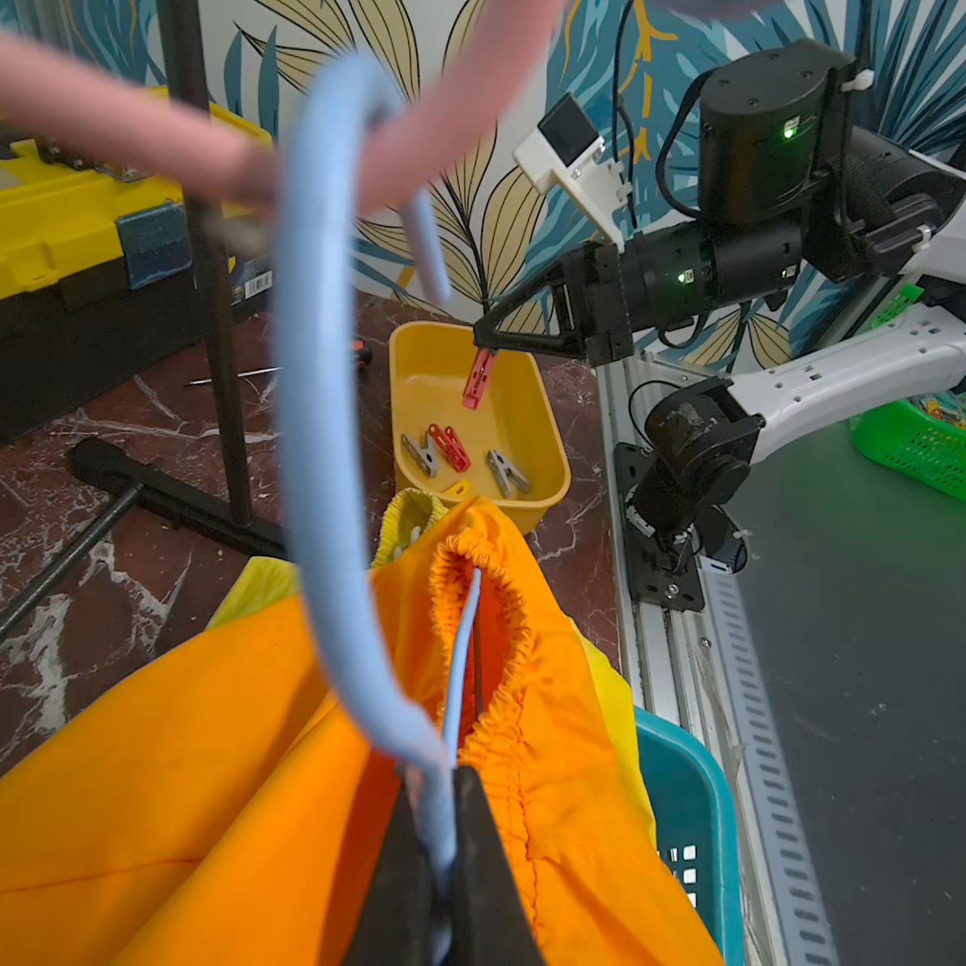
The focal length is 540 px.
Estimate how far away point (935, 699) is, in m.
0.499
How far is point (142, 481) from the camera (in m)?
0.443
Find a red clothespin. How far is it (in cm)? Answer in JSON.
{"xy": [448, 440], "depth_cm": 56.3}
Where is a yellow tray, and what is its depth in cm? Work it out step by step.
Location: (432, 350)
Endpoints: (393, 430), (555, 423)
Size in pixels = sqrt((555 - 393)^2 + (430 - 423)^2) = 162 px
Real size ≈ 16.9 cm
Distance = focal length * real size / size in pixels = 540 * 16.9 / 162 = 56.3 cm
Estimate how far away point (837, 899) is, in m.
0.375
